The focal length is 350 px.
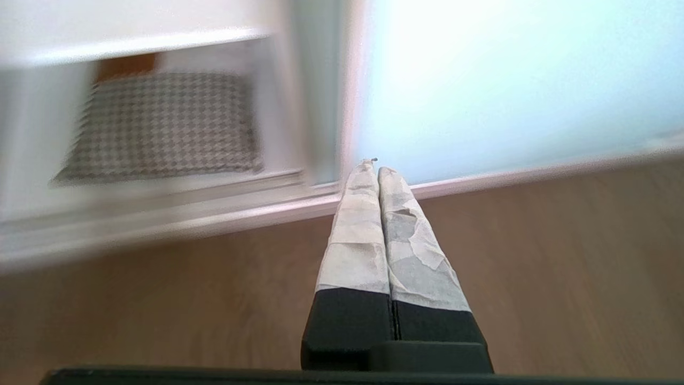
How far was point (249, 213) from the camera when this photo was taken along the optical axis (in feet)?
2.720

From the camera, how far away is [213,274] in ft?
2.771

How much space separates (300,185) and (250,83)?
288 mm

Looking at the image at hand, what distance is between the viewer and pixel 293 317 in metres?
0.820

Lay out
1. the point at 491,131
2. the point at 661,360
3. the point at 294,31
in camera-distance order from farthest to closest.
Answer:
the point at 661,360 → the point at 491,131 → the point at 294,31

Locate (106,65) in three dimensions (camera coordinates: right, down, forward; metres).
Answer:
(-0.560, -0.301, 0.800)

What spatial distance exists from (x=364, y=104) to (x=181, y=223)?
0.547 m

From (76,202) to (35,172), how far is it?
13.5 cm

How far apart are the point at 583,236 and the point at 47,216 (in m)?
1.376

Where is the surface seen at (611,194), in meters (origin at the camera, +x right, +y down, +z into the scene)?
(0.791, 0.003, 1.011)

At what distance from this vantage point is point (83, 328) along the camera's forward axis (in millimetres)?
785

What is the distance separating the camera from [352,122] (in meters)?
0.545

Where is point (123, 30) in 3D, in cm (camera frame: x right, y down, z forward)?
(-26.9, -19.8, 41.3)

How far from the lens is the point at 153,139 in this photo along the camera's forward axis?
74.6cm

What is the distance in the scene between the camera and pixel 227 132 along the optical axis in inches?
30.85

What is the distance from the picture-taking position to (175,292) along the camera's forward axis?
32.46 inches

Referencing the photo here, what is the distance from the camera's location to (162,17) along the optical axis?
420 millimetres

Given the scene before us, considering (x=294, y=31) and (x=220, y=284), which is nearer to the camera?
(x=294, y=31)

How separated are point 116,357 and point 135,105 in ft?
1.857

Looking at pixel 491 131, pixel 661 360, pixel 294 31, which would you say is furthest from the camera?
pixel 661 360

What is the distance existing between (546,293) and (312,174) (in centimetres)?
68.2

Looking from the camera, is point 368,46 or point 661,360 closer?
point 368,46

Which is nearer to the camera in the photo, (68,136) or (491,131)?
(491,131)
